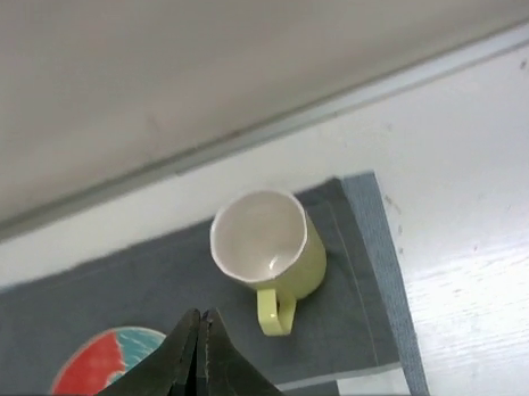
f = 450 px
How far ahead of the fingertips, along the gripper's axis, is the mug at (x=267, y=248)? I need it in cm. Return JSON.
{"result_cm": 17.3}
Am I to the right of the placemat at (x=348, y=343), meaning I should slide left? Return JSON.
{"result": false}
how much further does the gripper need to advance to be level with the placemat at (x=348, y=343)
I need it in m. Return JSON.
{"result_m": 0.120}
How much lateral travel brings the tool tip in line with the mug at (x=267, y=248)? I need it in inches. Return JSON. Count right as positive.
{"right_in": 1.9}
